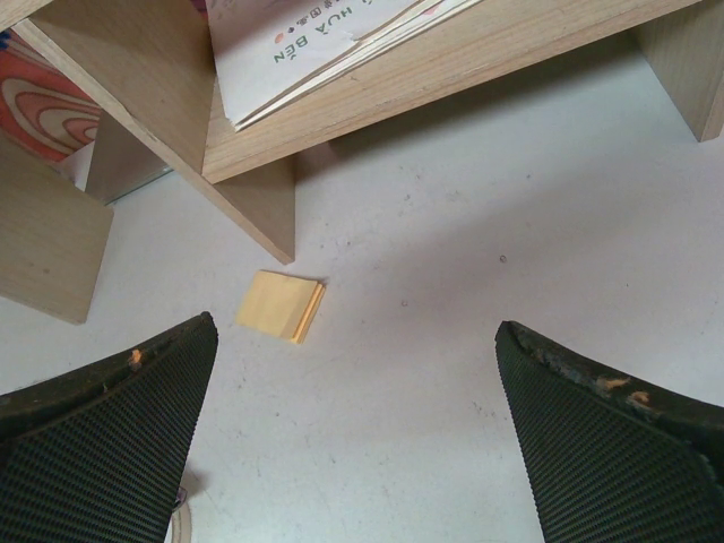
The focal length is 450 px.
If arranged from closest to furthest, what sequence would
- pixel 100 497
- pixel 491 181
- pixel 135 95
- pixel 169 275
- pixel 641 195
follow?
pixel 100 497, pixel 135 95, pixel 641 195, pixel 491 181, pixel 169 275

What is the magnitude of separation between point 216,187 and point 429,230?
162 millimetres

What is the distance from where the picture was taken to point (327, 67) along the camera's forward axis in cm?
27.6

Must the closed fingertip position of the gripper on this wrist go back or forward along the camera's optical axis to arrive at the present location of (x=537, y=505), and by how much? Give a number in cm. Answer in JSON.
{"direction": "back", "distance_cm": 3.2}

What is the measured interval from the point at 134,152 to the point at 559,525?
60.6cm

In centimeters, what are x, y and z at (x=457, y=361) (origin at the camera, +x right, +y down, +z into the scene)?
(6.4, 5.7, 29.8)

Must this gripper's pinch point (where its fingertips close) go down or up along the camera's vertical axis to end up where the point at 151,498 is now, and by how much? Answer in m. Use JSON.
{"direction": "down", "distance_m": 0.035}

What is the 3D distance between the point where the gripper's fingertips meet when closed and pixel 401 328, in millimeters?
180

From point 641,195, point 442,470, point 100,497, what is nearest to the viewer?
point 100,497

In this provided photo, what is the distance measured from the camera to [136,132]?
0.849 ft

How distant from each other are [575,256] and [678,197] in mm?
74

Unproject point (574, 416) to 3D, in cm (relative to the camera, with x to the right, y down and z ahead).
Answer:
(4.7, 3.1, 9.7)

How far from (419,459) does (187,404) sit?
0.195 metres

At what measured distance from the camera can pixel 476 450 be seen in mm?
270

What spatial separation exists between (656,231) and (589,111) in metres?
0.116

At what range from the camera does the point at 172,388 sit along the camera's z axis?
115mm

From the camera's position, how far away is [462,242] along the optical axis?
0.337 m

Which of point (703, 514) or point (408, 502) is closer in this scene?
point (703, 514)

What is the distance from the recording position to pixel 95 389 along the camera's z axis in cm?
8.4

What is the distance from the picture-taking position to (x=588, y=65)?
0.363 m

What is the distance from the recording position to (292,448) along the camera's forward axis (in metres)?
0.317

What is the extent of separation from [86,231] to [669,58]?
56.5 centimetres

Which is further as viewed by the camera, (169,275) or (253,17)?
(169,275)

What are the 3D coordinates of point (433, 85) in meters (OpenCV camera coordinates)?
(0.041, -0.106, 0.249)

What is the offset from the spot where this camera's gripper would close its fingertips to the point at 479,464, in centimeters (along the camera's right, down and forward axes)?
(7.2, 9.5, 11.7)

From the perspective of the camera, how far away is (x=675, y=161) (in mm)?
300
